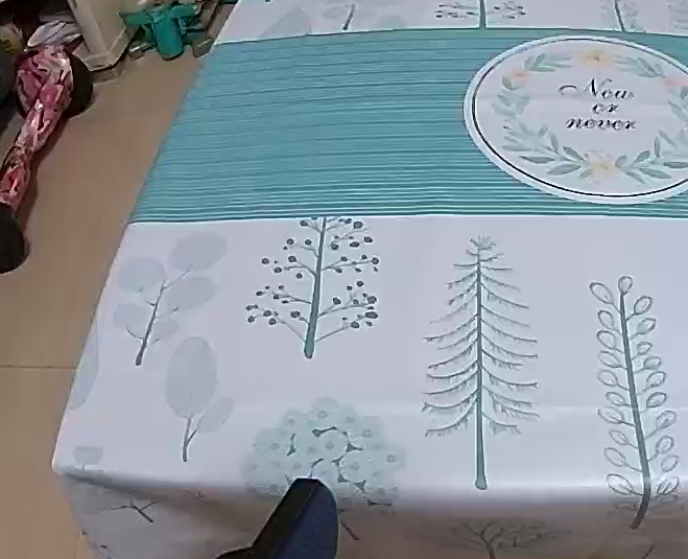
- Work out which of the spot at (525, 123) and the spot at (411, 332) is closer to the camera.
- The spot at (411, 332).
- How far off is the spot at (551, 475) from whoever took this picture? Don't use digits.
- Thirty centimetres.
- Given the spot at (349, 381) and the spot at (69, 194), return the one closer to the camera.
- The spot at (349, 381).
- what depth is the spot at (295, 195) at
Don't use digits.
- Forty-five centimetres.
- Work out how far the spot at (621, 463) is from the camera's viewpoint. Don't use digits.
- Twenty-nine centimetres.
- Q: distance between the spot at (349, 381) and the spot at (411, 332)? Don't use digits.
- Five centimetres.
